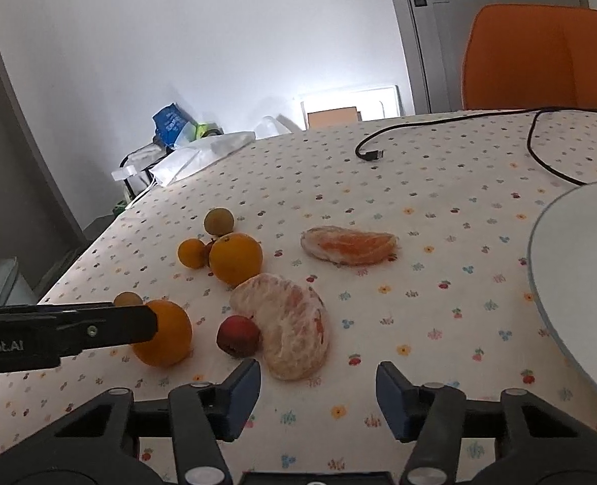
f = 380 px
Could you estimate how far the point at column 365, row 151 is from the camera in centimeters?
43.4

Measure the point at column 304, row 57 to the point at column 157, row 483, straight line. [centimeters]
183.8

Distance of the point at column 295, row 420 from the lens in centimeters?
17.1

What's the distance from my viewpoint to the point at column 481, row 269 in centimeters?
22.0

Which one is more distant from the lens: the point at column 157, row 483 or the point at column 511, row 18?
point at column 511, row 18

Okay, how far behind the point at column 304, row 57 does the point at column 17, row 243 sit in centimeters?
46.9

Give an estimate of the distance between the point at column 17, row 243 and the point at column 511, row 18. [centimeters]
285.2

